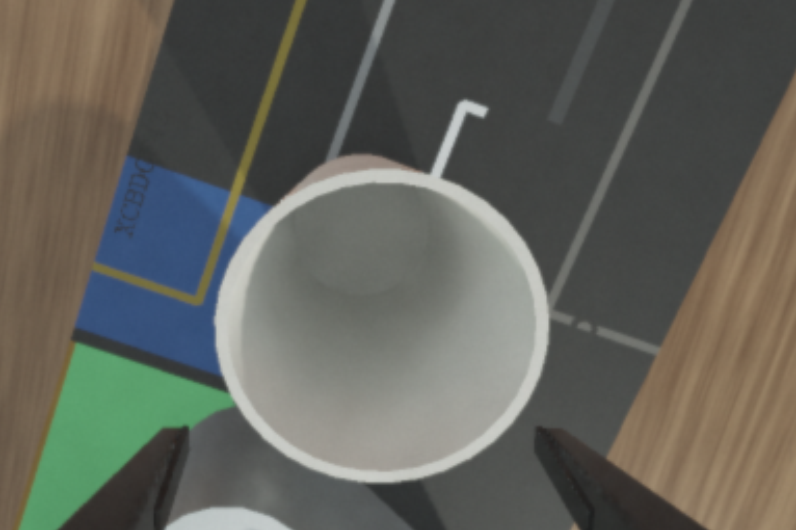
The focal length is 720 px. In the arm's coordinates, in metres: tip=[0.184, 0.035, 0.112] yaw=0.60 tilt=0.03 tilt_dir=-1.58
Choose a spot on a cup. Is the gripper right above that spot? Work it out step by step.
Cup: at (381, 323)
Spot straight below the gripper: (342, 242)
Gap right in the picture: about 0.012 m
Gap up in the picture: about -0.023 m
Picture right, in the arm's axes = (cos(yaw), sin(yaw)) = (cos(0.60), sin(0.60)) = (0.825, 0.565)
Picture up, in the arm's axes = (-sin(yaw), cos(yaw)) = (-0.565, 0.825)
Move = gap right * picture right + gap up * picture up = 0.012 * (0.825, 0.565) + (-0.023) * (-0.565, 0.825) = (0.023, -0.012) m
New position = tip + move = (0.184, 0.035) + (0.023, -0.012) = (0.207, 0.023) m
Length of the move = sqrt(0.023^2 + (-0.012)^2) = 0.026 m
Lined up (within 0.02 m)? 0.026 >= 0.02, so no
